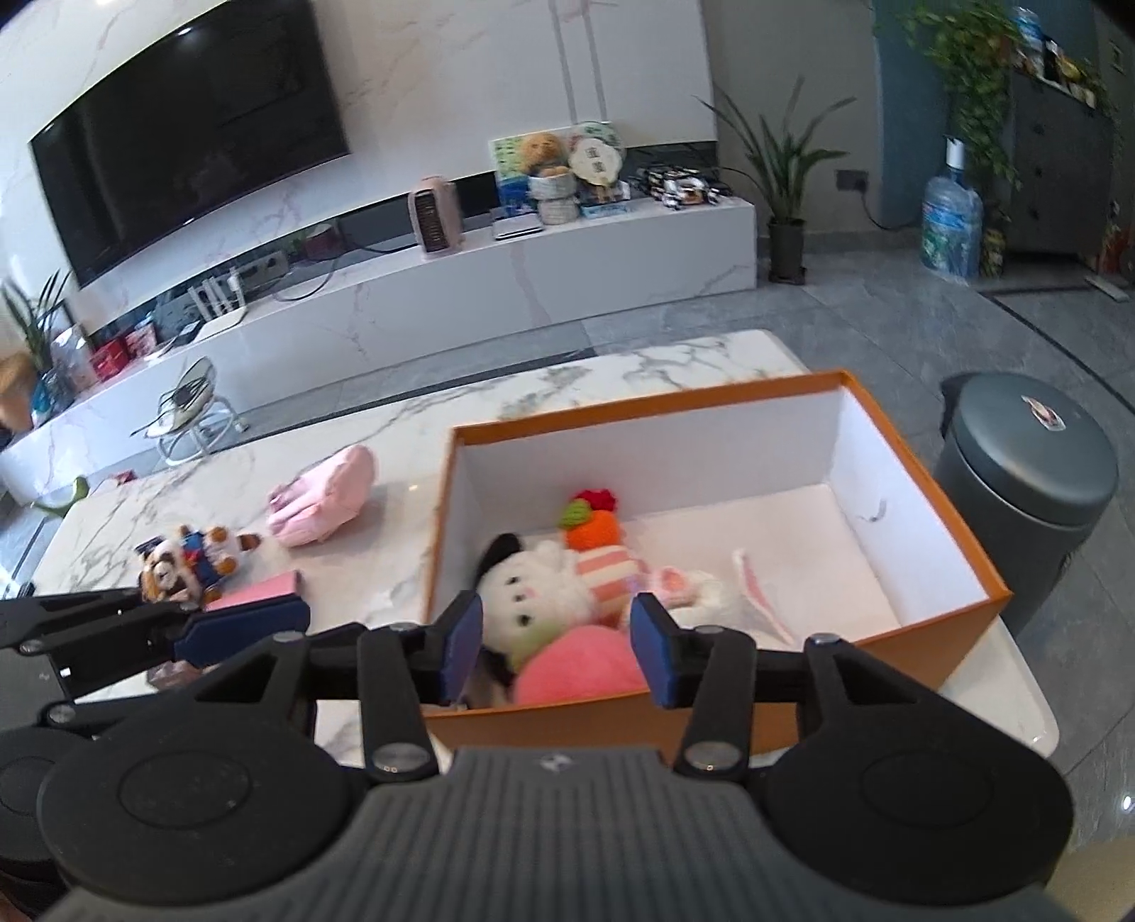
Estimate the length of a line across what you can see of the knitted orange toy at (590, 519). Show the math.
Physical size ~ 4.1 cm
Endpoints: (559, 524), (616, 516)
Size in the image = sqrt((616 - 559)**2 + (524 - 516)**2) = 58 px
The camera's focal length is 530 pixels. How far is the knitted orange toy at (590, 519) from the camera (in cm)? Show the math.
Distance from the camera = focal length * physical size / size in the image = 530 * 4.1 / 58 = 37.5 cm
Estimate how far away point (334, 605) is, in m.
0.412
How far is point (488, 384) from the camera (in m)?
0.632
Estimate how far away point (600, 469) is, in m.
0.390
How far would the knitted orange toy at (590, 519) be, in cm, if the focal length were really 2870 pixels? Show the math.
Distance from the camera = focal length * physical size / size in the image = 2870 * 4.1 / 58 = 202.9 cm
